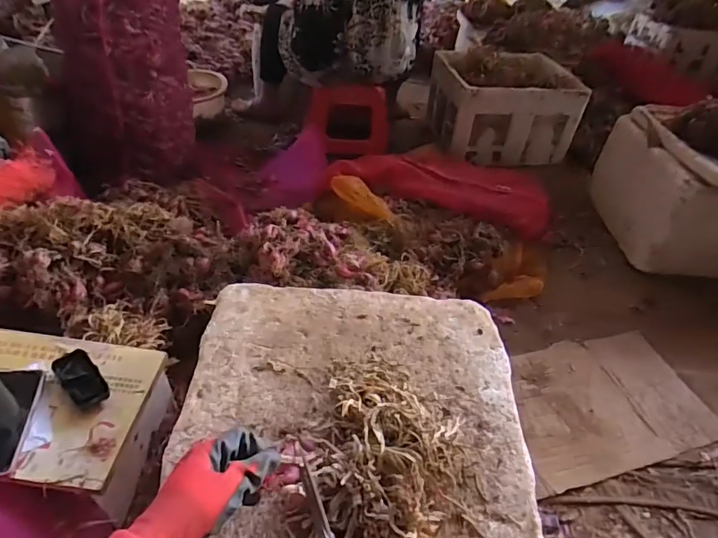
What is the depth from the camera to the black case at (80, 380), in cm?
72.2
